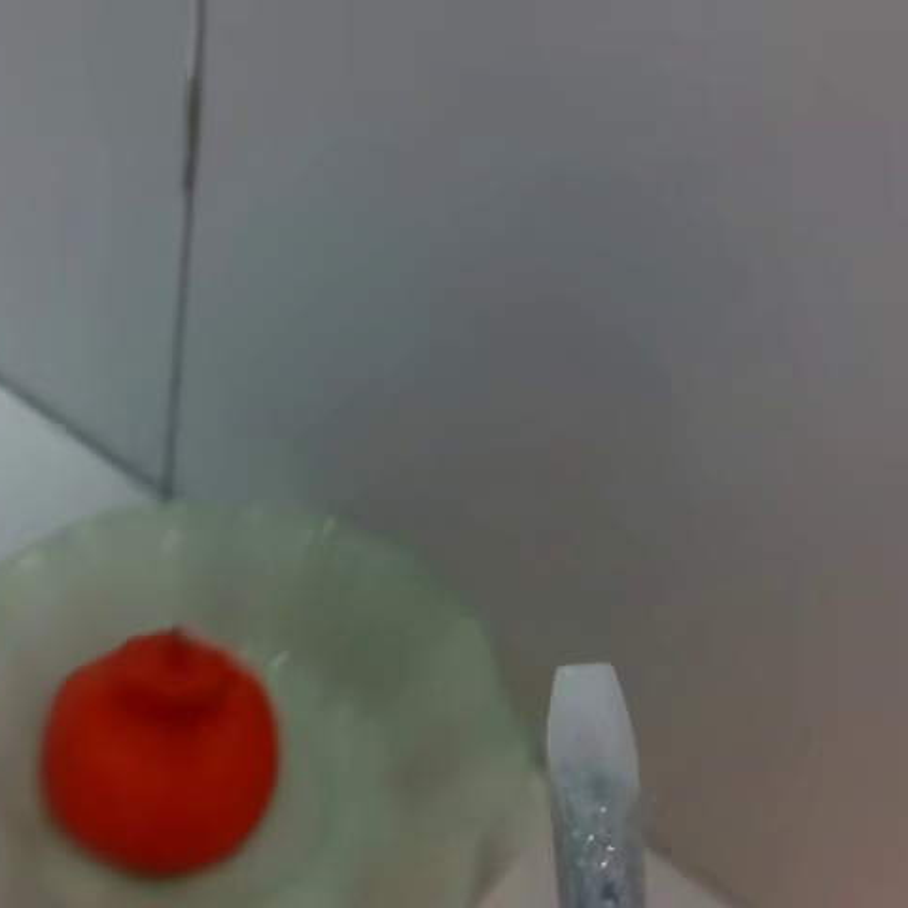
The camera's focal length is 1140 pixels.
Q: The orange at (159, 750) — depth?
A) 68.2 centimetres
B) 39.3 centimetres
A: B) 39.3 centimetres
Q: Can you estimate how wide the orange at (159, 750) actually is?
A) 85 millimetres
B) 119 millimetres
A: A) 85 millimetres
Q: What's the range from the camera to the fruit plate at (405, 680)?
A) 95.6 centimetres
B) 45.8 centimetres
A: B) 45.8 centimetres
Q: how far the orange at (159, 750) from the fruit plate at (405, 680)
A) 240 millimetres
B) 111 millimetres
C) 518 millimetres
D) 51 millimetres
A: B) 111 millimetres
